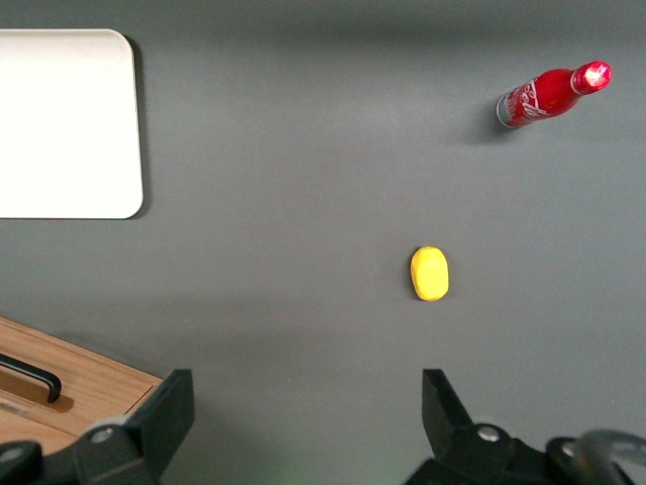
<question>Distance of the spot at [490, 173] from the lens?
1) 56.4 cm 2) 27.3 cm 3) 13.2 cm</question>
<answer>1</answer>
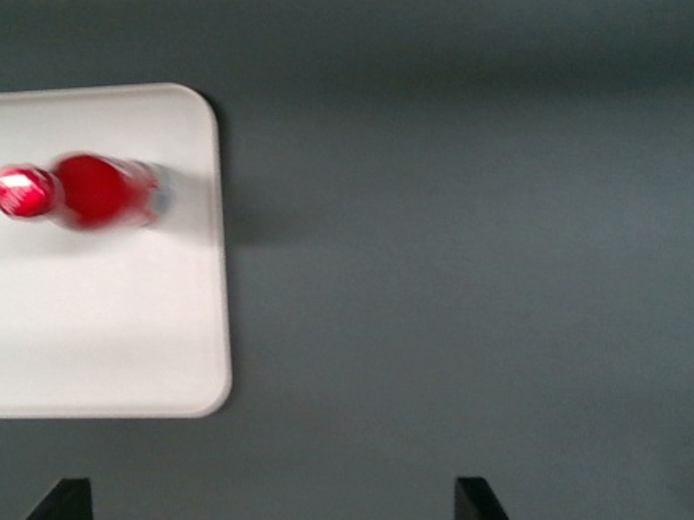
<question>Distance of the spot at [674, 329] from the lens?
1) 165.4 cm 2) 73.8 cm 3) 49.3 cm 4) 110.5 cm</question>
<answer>3</answer>
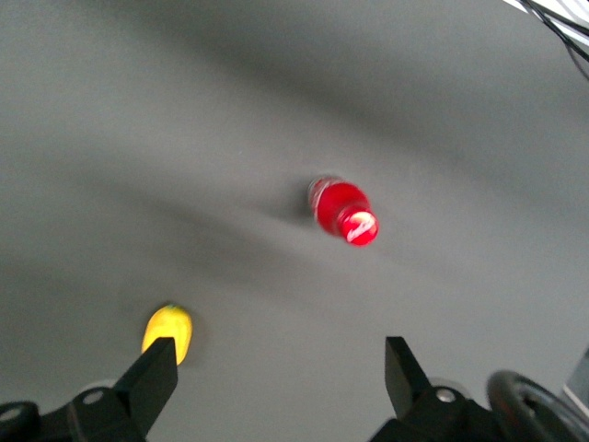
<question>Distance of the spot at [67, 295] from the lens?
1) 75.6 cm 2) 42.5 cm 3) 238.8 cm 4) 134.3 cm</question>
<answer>2</answer>
